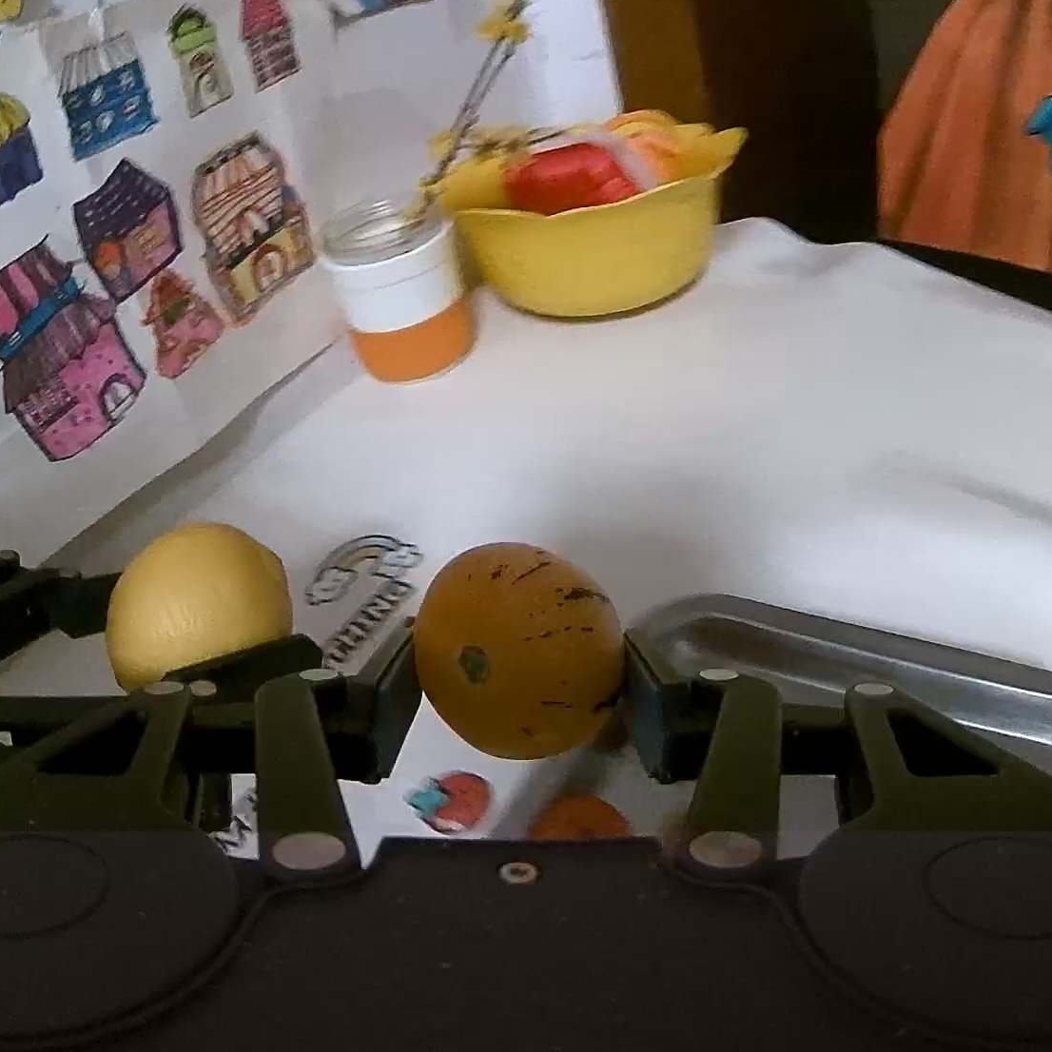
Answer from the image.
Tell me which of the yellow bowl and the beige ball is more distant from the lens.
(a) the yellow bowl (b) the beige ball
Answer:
(a)
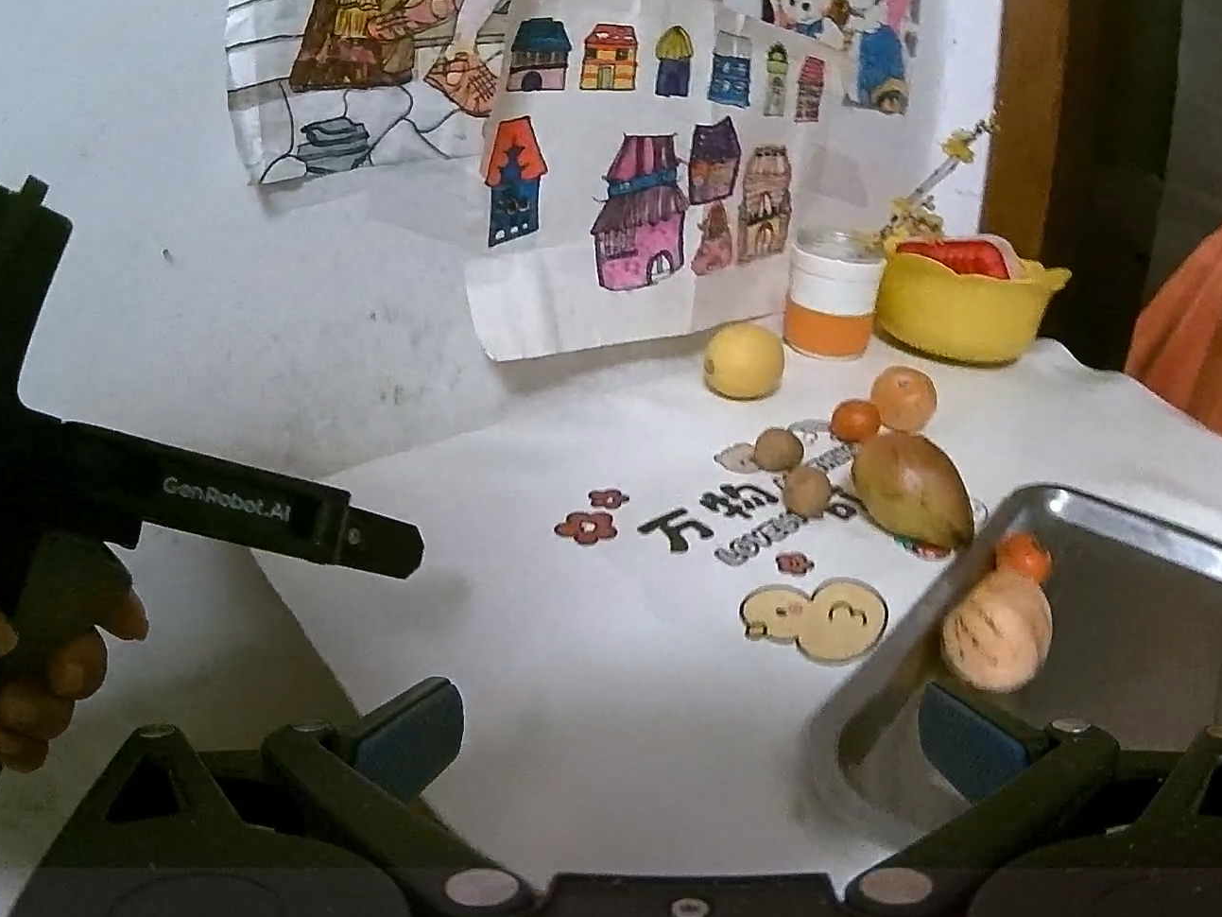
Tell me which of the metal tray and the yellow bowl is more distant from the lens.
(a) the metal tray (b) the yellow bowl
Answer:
(b)
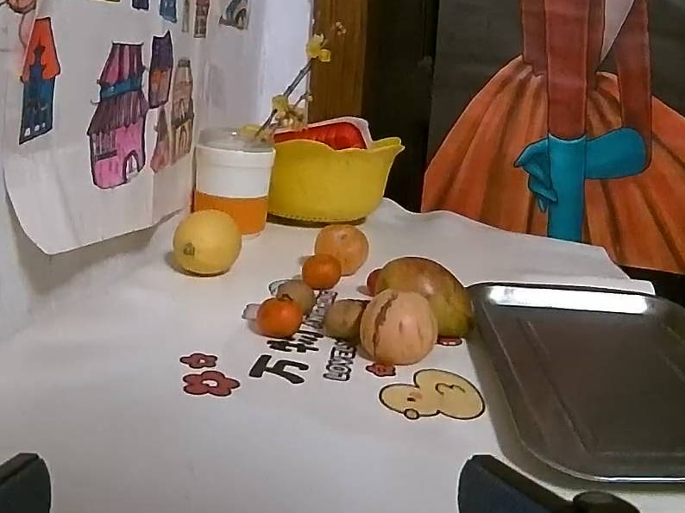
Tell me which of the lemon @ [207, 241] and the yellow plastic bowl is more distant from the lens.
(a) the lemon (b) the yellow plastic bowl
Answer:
(b)
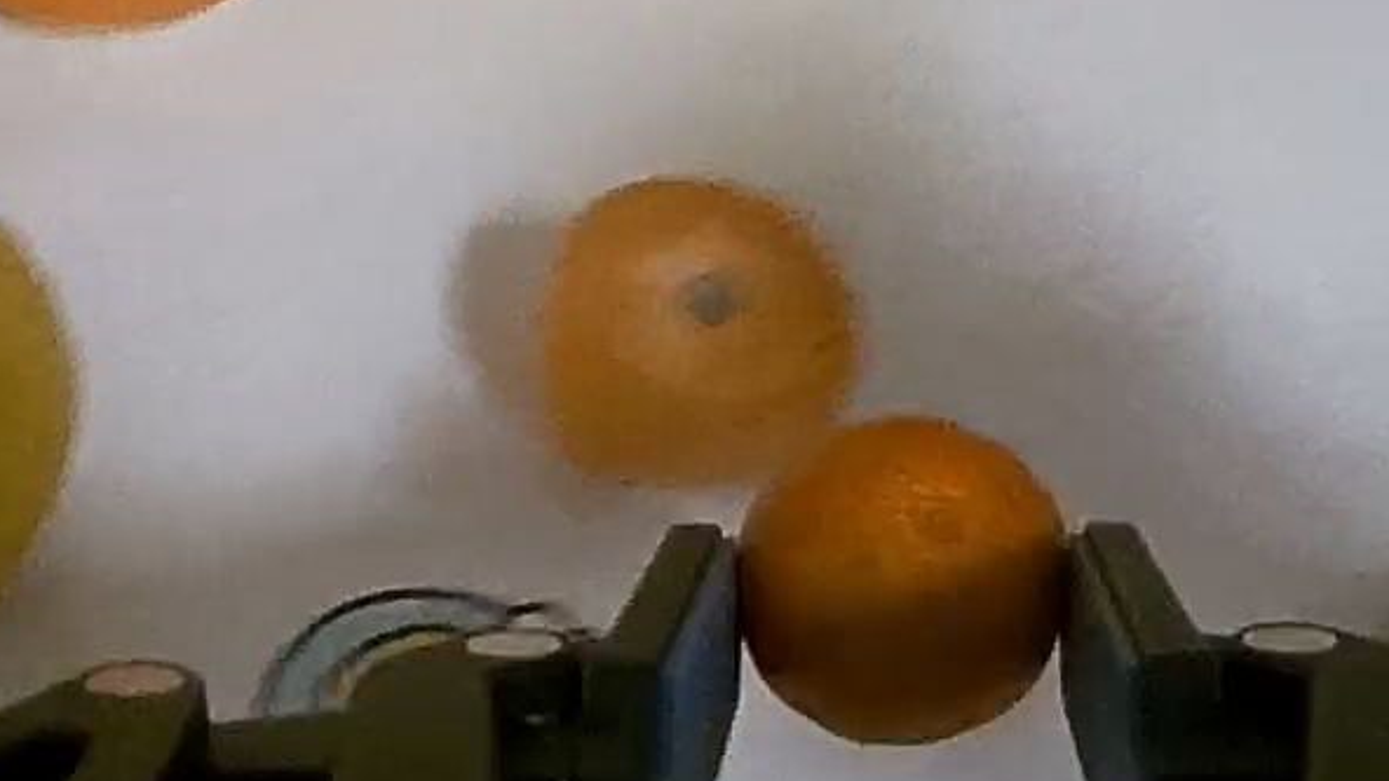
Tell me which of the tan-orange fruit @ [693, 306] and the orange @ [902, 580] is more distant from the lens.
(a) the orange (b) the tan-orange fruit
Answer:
(b)
